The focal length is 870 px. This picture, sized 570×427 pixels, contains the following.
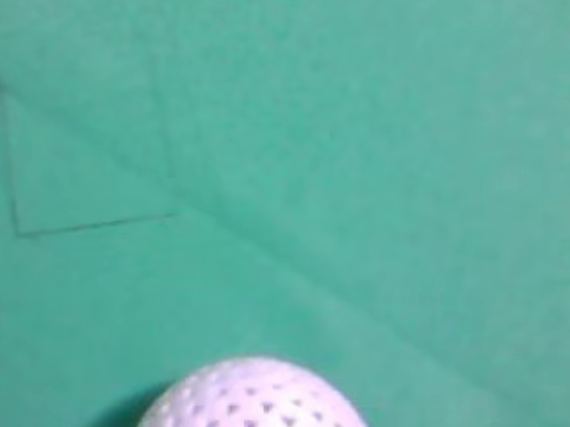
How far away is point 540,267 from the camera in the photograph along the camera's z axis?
0.17 m

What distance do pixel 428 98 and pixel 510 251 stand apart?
0.03 m

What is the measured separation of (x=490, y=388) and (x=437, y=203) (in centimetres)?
3.6

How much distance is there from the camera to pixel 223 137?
0.570ft

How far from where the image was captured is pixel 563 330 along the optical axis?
16.8cm

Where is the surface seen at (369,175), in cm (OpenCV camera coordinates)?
(1.7, -0.8, 17.4)

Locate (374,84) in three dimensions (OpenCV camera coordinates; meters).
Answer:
(0.018, -0.026, 0.179)

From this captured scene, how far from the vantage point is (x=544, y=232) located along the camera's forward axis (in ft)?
0.57

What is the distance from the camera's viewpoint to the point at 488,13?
0.598 ft

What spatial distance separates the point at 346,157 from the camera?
0.17 metres

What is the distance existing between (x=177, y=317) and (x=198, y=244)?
0.046ft

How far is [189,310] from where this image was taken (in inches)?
6.21

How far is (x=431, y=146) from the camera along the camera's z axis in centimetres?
17.7

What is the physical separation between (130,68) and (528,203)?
0.275 feet

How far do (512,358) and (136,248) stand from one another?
0.239ft

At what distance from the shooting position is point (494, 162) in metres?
0.18

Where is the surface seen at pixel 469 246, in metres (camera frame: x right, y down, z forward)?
(0.035, 0.006, 0.171)
